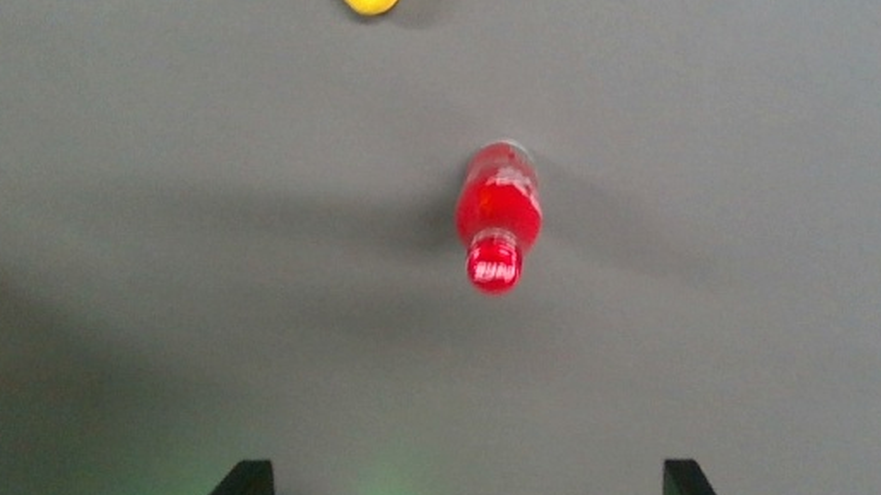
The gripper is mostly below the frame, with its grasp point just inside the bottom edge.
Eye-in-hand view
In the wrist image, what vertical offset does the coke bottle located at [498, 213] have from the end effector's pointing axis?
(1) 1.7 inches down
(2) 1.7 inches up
(2)
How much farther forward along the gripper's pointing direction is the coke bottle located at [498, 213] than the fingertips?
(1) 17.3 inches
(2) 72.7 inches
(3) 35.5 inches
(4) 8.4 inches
(4)
